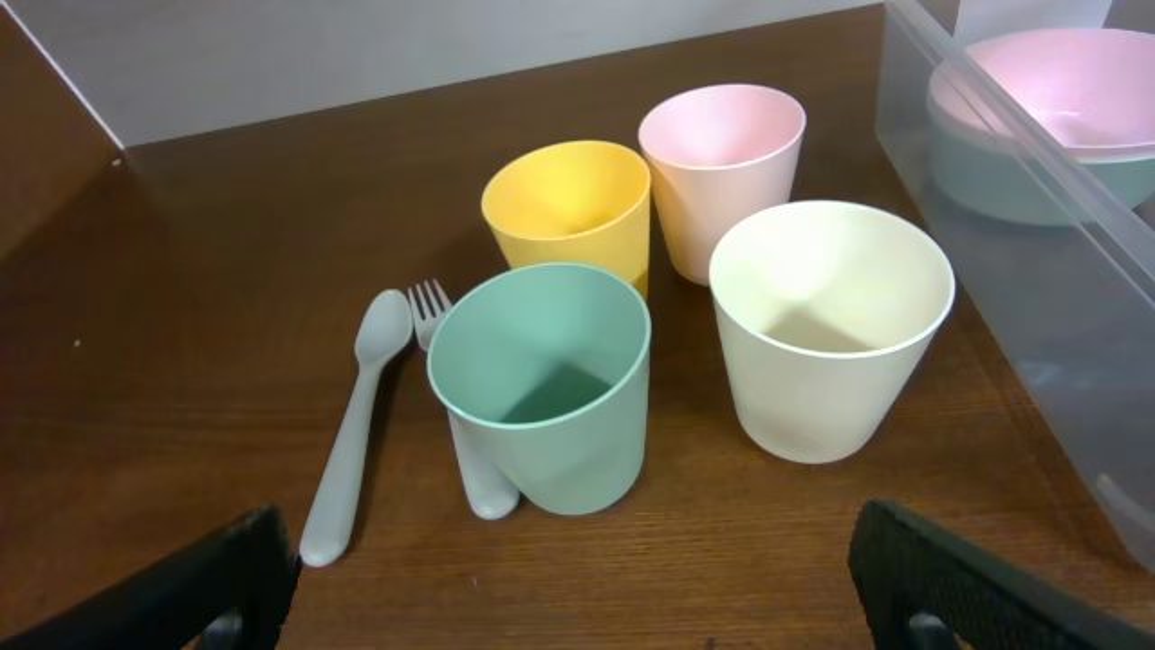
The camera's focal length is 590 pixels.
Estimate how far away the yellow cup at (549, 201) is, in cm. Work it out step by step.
Physical size ≈ 7.8 cm
Edges: (486, 188), (648, 223)
Apparent size = √((648 - 486)² + (223 - 188)²) = 166 px
Distance from the camera = focal length × physical size / apparent size = 590 × 7.8 / 166 = 27.7 cm
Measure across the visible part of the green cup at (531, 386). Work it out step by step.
Physical size ≈ 7.3 cm
Edges: (430, 382), (647, 392)
Apparent size = √((647 - 430)² + (392 - 382)²) = 217 px
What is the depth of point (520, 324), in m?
0.24
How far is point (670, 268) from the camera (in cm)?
33.6
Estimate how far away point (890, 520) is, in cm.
8.6
